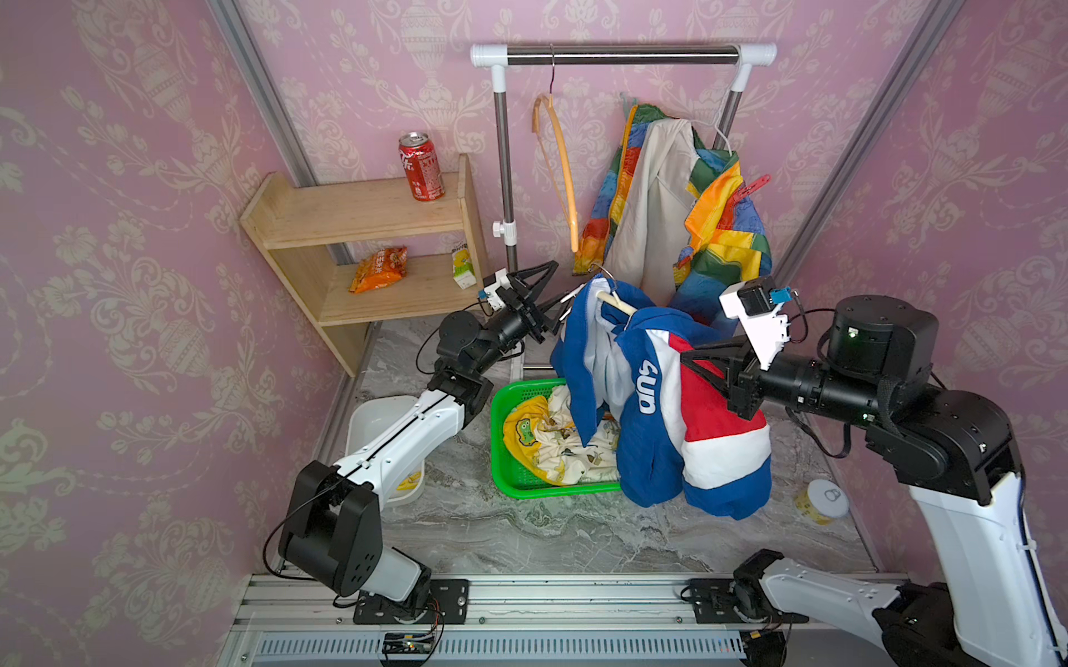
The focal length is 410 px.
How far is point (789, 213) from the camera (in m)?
1.023
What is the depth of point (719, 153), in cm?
69.4
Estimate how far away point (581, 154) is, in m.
0.905
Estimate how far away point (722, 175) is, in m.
0.672
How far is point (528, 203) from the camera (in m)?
0.997
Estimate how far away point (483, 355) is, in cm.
60.4
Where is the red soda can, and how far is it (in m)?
(424, 172), 0.768 m
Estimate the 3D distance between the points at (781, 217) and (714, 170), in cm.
45.1
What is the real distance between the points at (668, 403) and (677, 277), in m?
0.357
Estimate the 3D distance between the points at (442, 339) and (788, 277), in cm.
101.5
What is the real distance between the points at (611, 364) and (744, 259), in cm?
29.4
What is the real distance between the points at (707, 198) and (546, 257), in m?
0.513
